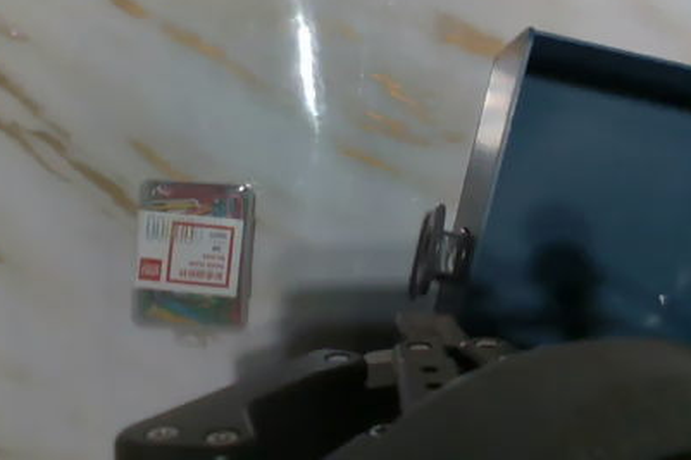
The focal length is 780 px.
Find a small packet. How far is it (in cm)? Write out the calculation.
Location: (195, 245)
Endpoints: (190, 327), (197, 182)
Size in the image = √((197 − 190)² + (327 − 182)²) = 145 px
Actual size ≈ 7.2 cm
Distance from the camera = focal length × actual size / size in the image = 780 × 7.2 / 145 = 38.7 cm
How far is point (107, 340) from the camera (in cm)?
38.7
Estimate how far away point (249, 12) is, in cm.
38.3
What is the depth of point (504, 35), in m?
0.383
